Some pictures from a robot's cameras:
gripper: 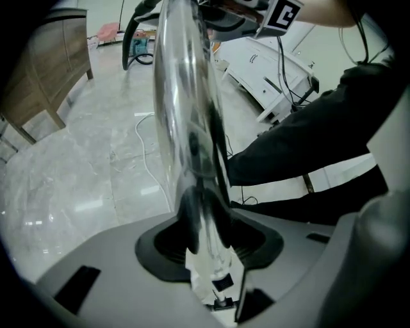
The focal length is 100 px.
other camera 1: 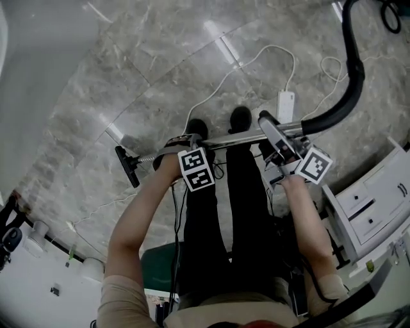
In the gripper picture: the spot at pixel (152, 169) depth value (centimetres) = 41.2
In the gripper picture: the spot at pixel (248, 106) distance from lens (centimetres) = 112.9
